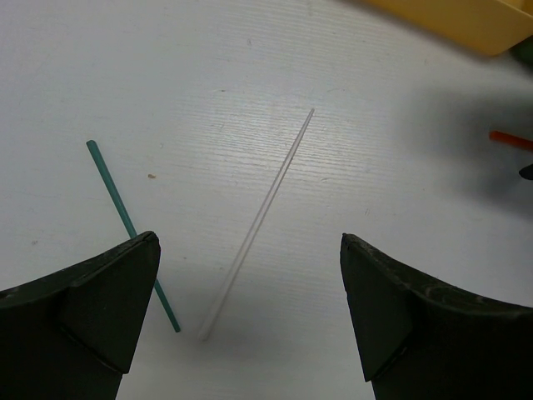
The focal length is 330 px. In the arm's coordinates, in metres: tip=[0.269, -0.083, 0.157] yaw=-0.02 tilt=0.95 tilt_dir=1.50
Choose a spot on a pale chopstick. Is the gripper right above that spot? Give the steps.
Pale chopstick: pixel (265, 209)
Spot straight below the gripper: (244, 231)
Gap right in the image ≈ 0.019 m
Gap up in the image ≈ 0.020 m
Image right, in the arm's axes = (cos(yaw), sin(yaw)) = (cos(-0.02), sin(-0.02)) = (1.000, -0.020)
Image up, in the arm's axes = (-sin(yaw), cos(yaw)) = (0.020, 1.000)
Move = gap right × image right + gap up × image up = 0.019 × (1.000, -0.020) + 0.020 × (0.020, 1.000) = (0.019, 0.020) m
New position = tip + move = (0.269, -0.083) + (0.019, 0.020) = (0.288, -0.063) m
Length of the move = √(0.019² + 0.020²) = 0.028 m
Lined up (within 0.02 m)? 0.028 ≥ 0.02, so no
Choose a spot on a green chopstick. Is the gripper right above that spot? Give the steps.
Green chopstick: pixel (117, 196)
Spot straight below the gripper: (244, 231)
Gap right in the image ≈ -0.115 m
Gap up in the image ≈ 0.032 m
Image right, in the arm's axes = (cos(yaw), sin(yaw)) = (cos(-0.02), sin(-0.02)) = (1.000, -0.020)
Image up, in the arm's axes = (-sin(yaw), cos(yaw)) = (0.020, 1.000)
Move = gap right × image right + gap up × image up = -0.115 × (1.000, -0.020) + 0.032 × (0.020, 1.000) = (-0.114, 0.034) m
New position = tip + move = (0.269, -0.083) + (-0.114, 0.034) = (0.155, -0.049) m
Length of the move = √((-0.114)² + 0.034²) = 0.119 m
Lined up (within 0.02 m)? 0.119 ≥ 0.02, so no
